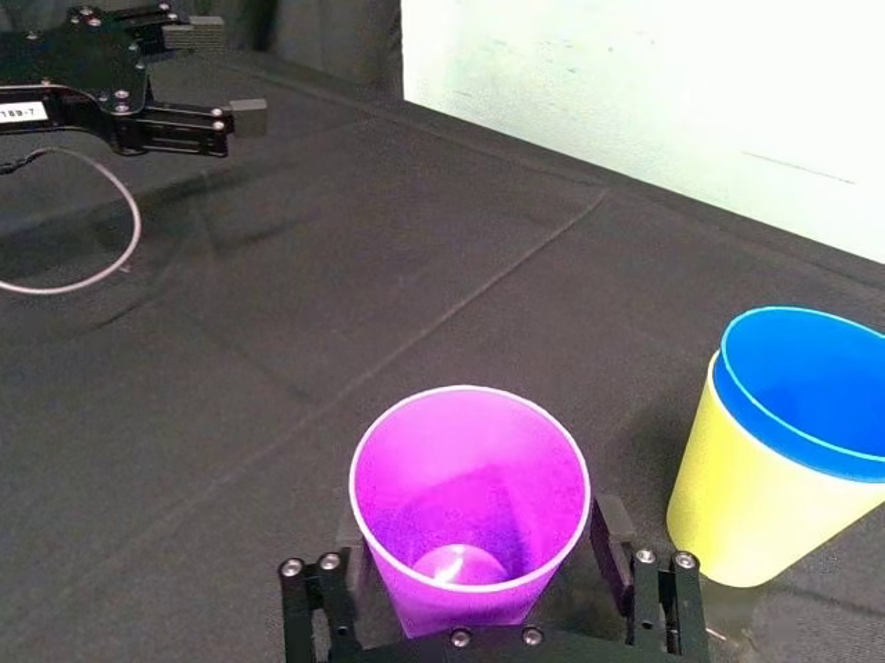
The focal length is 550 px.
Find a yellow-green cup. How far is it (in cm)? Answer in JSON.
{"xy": [781, 468], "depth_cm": 15.2}
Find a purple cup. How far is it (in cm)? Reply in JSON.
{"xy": [472, 482], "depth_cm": 19.1}
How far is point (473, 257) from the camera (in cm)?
37.2
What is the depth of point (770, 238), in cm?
39.8
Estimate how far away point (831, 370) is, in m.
0.185
